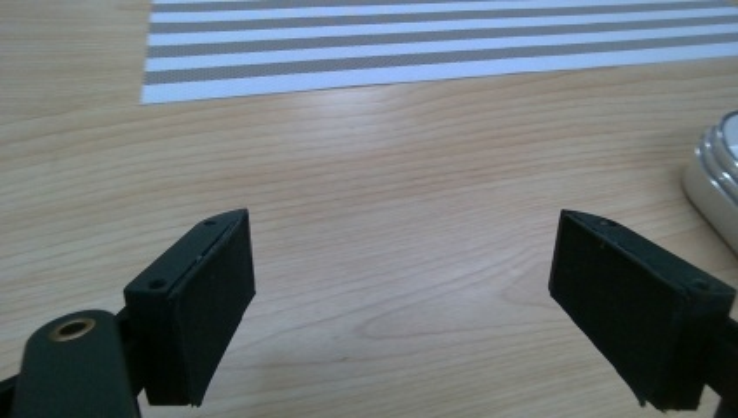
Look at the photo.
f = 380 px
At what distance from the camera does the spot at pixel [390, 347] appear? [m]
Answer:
0.136 metres or so.
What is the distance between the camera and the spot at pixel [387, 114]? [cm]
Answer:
20.2 centimetres or so.
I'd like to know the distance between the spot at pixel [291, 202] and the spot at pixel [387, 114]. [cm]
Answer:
Close to 7.4 centimetres.
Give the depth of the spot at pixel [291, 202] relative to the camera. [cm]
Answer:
16.5 centimetres or so.
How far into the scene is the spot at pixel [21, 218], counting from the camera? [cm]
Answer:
14.8 centimetres, roughly.
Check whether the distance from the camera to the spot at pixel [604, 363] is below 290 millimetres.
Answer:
Yep.
